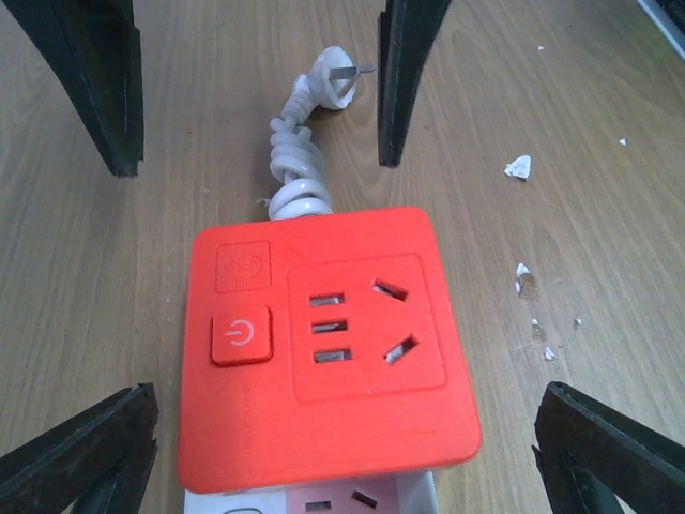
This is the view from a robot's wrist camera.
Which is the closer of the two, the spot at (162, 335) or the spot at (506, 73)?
the spot at (162, 335)
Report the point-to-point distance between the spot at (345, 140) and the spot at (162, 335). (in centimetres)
13.9 cm
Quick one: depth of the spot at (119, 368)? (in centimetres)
18.1 cm
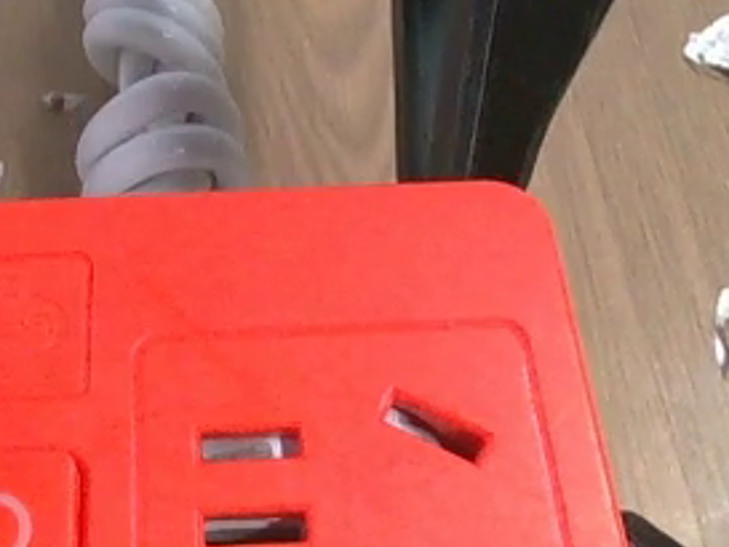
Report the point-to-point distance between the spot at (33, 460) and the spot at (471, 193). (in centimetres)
4.2 cm
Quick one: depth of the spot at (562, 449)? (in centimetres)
8.1 cm
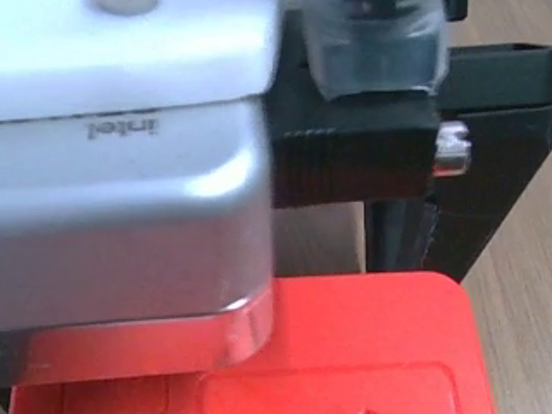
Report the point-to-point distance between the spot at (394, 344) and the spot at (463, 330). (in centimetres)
0.9 cm
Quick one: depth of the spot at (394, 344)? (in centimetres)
8.2 cm
